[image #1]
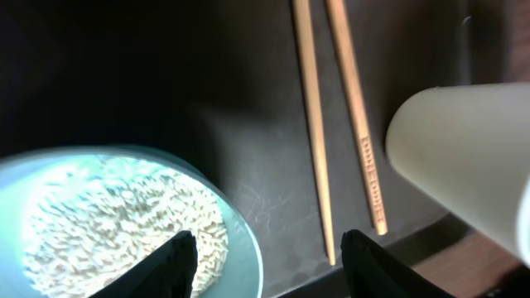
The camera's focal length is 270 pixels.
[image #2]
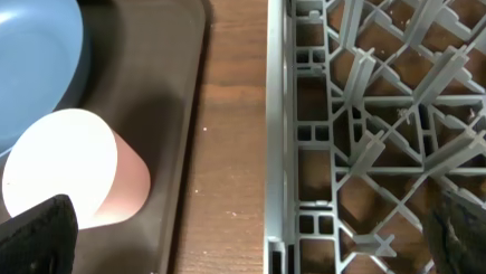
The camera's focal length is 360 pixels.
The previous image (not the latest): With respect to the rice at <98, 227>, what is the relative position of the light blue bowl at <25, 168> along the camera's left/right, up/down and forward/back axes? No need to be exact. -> Left by 1 inch, then up by 1 inch, then back by 1 inch.
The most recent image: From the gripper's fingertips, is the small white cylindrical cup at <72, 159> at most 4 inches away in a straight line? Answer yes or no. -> No.
